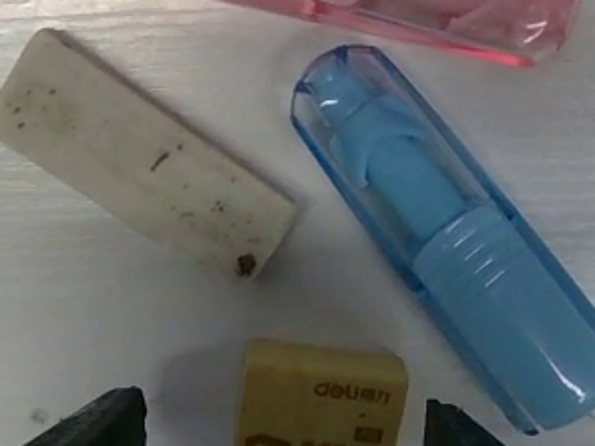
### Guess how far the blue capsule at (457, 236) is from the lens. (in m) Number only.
0.143

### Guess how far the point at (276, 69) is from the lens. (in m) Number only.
0.148

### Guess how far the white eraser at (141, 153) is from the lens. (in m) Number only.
0.140

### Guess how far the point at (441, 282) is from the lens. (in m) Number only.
0.145

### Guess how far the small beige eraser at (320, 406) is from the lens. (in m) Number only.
0.149

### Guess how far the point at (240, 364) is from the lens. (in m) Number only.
0.159

